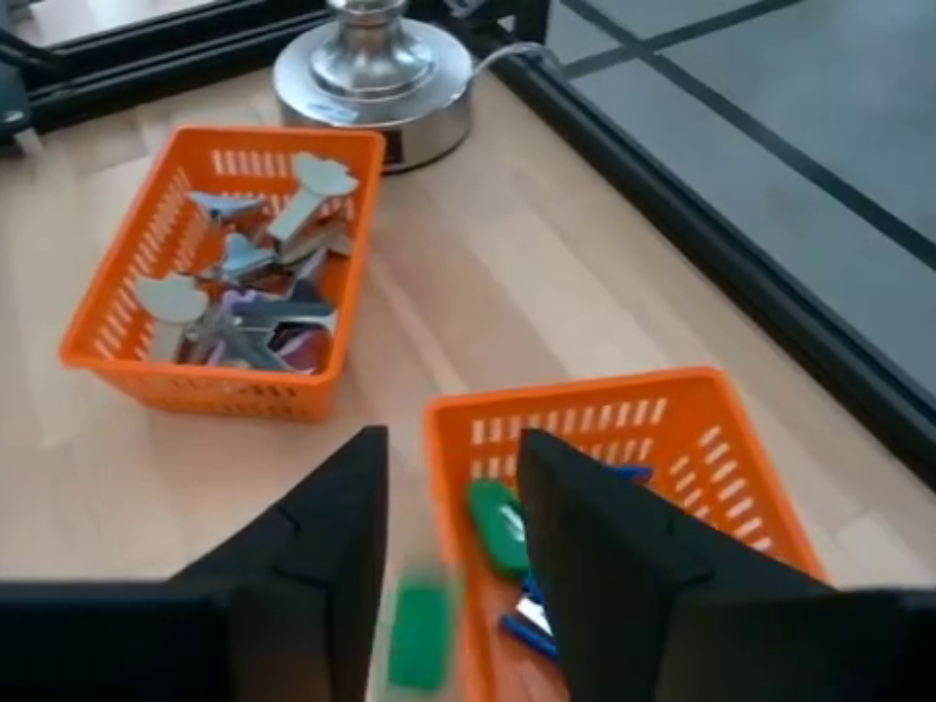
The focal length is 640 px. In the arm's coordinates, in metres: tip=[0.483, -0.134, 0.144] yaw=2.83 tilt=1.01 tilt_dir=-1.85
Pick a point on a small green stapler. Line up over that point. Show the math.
Small green stapler: at (418, 634)
Where the gripper would land: (451, 650)
Error right in the picture ~ -0.011 m
Error up in the picture ~ 0.005 m
Picture right, in the arm's axes = (cos(yaw), sin(yaw)) = (cos(2.83), sin(2.83)) = (-0.952, 0.307)
Picture up, in the arm's axes = (-sin(yaw), cos(yaw)) = (-0.307, -0.952)
Move = error right * picture right + error up * picture up = -0.011 * (-0.952, 0.307) + 0.005 * (-0.307, -0.952) = (0.009, -0.008) m
Goal = tip + move = (0.483, -0.134) + (0.009, -0.008) = (0.492, -0.142) m
Distance to move = sqrt(0.009**2 + (-0.008)**2) = 0.012 m
Lined up before moving (within 0.02 m)? 0.012 < 0.02, so yes
